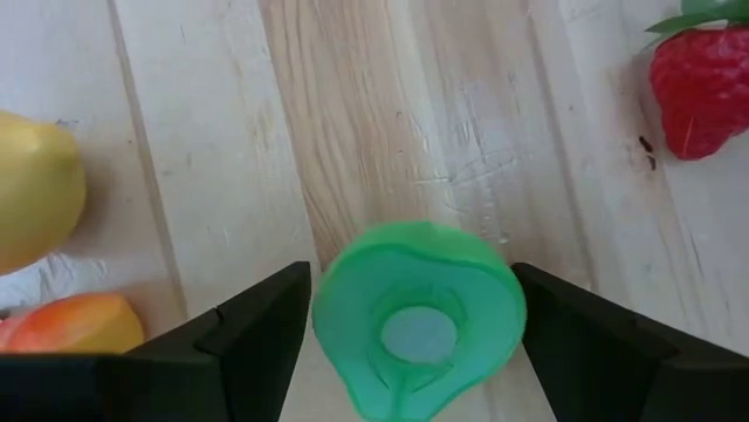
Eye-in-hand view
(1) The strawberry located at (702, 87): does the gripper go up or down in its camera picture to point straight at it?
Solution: For pointing at the strawberry located at (702, 87), the required shift in the wrist image is up.
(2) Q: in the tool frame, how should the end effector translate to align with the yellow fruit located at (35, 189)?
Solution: Lining the jaws up with the yellow fruit located at (35, 189) requires a translation of 94 millimeters left and 28 millimeters up.
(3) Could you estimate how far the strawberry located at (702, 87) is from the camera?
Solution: The strawberry located at (702, 87) is at a depth of 90 millimeters.
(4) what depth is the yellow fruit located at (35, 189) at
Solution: The yellow fruit located at (35, 189) sits 93 millimeters from the camera.
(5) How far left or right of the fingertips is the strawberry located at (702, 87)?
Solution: Taken left-right from the claw, the strawberry located at (702, 87) is located 68 millimeters right.
